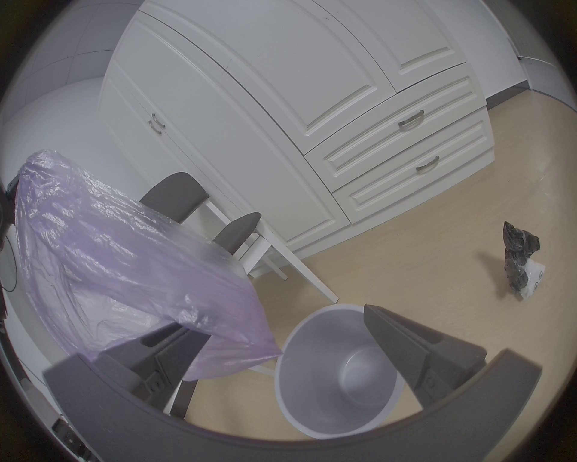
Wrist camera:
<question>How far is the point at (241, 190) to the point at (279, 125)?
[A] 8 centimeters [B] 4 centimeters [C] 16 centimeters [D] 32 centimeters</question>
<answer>[D]</answer>
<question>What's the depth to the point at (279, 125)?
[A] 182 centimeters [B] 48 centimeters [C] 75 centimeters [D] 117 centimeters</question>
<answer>[B]</answer>
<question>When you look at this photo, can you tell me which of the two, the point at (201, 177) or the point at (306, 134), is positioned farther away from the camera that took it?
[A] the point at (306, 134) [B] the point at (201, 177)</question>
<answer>[B]</answer>
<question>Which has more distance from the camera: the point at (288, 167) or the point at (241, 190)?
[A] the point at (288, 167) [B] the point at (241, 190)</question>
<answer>[B]</answer>
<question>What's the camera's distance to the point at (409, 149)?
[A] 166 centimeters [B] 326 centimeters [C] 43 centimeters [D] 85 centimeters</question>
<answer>[C]</answer>
